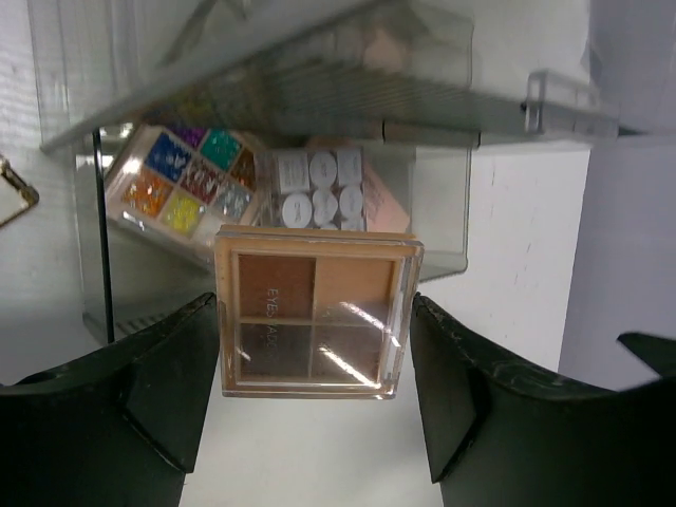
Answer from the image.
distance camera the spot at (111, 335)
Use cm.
19.5 cm.
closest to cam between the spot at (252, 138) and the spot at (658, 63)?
The spot at (252, 138) is nearer.
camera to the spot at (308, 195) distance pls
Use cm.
Roughly 22.5 cm.
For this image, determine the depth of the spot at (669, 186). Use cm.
It's about 58.8 cm away.
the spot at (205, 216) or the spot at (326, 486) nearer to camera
The spot at (205, 216), I think.
